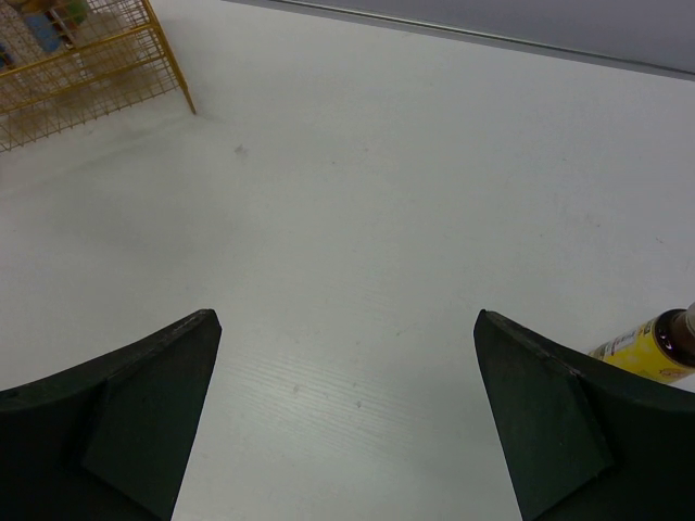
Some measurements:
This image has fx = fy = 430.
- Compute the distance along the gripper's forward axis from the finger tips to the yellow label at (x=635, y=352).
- 5.2 cm
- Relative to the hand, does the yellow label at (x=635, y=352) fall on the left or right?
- Right
